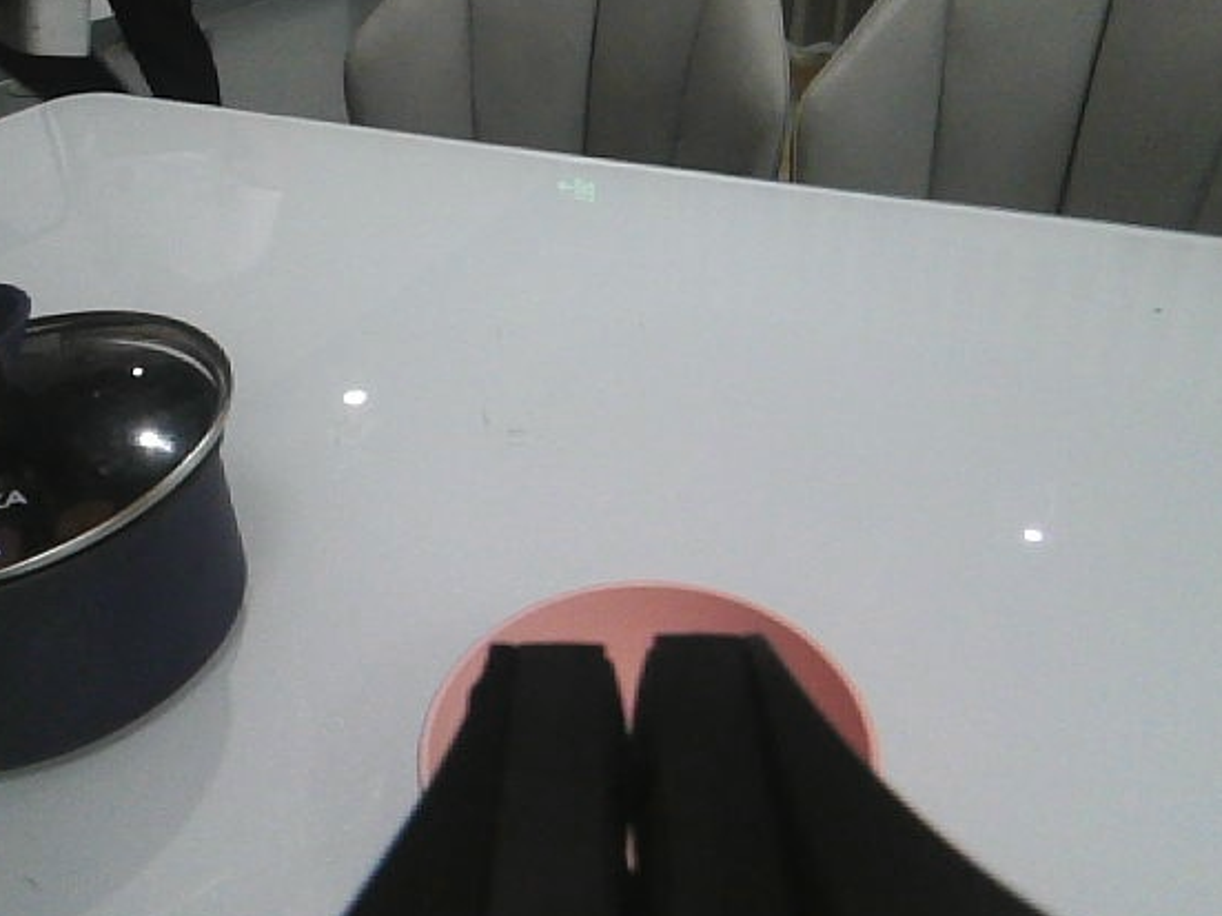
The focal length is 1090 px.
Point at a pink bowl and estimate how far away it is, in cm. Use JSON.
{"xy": [622, 617], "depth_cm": 38.0}
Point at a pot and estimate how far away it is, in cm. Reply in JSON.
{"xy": [74, 560], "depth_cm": 35.1}
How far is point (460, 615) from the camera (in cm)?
45.4
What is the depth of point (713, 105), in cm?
108.2
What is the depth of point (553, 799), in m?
0.082
